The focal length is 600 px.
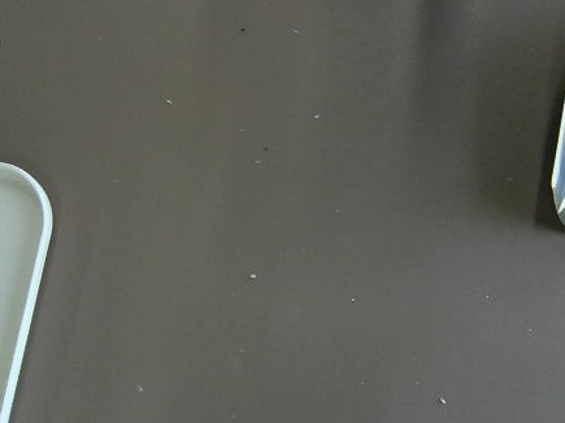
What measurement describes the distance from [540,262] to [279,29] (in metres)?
0.19

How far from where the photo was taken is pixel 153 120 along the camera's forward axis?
350mm

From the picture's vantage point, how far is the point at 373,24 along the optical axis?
1.125 ft

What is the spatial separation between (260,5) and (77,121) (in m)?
0.13

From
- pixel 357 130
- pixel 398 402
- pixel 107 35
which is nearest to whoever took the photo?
pixel 398 402

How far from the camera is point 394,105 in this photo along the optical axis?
333mm

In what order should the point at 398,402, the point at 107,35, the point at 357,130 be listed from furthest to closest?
1. the point at 107,35
2. the point at 357,130
3. the point at 398,402

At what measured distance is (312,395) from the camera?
312 mm

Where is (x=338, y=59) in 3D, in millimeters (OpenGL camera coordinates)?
(32, 86, -342)

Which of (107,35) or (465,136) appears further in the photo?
(107,35)

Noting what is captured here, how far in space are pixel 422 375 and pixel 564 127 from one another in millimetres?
143

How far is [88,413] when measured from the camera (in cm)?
32.6

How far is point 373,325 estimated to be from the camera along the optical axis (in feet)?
1.03

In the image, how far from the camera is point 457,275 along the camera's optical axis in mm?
312

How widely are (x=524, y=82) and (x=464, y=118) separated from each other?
3.8 cm

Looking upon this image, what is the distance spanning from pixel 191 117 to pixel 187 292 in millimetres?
100

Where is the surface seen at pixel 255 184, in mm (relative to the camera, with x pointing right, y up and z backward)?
(-15, 15, -335)

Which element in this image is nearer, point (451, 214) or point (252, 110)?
point (451, 214)

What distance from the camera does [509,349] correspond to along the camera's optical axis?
0.30m

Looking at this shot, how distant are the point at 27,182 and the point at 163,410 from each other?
5.86 inches

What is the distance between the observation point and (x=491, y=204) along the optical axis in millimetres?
317

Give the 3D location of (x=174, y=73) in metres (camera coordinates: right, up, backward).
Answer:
(-0.062, 0.080, -0.353)

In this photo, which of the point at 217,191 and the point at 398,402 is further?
the point at 217,191
